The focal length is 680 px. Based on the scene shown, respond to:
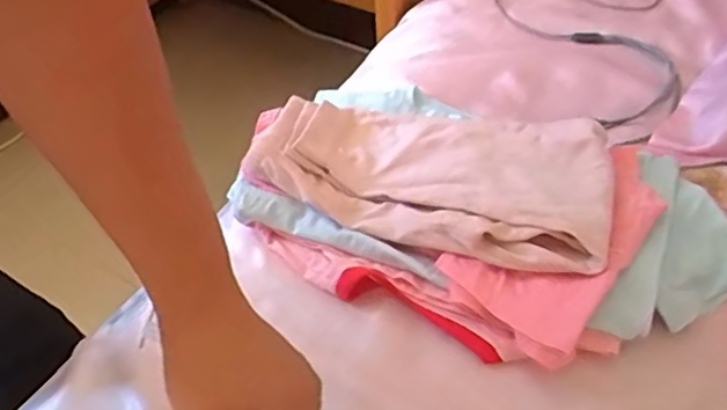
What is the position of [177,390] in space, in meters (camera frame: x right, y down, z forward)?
(-0.100, 0.100, 0.363)

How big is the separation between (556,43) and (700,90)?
167mm

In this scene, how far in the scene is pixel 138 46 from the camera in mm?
353

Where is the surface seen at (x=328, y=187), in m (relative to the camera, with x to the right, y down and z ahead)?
(-0.033, -0.017, 0.624)

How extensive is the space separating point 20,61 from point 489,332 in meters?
0.39

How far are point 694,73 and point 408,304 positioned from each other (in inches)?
17.40

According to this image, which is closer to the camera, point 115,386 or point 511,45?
point 115,386

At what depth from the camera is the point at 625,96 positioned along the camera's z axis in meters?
0.76

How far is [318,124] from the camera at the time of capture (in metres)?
0.70

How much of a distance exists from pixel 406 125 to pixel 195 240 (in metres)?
0.35

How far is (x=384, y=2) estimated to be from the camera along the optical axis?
0.89 m

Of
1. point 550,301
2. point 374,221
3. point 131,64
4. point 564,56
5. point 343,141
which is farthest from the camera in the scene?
point 564,56

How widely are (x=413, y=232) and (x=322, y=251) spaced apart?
0.278 ft

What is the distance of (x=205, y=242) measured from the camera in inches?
14.77

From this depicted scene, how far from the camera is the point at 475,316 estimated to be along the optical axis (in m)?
0.55

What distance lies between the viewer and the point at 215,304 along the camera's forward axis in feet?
1.23

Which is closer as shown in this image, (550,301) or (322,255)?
(550,301)

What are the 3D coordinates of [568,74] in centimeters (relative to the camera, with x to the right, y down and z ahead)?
(23.8, -15.1, 78.3)

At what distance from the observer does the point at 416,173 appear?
0.63m

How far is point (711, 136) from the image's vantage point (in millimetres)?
661

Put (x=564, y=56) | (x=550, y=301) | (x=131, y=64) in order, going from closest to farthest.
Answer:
(x=131, y=64), (x=550, y=301), (x=564, y=56)

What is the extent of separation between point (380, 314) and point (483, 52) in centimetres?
37.5

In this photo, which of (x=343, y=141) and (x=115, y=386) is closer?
(x=115, y=386)
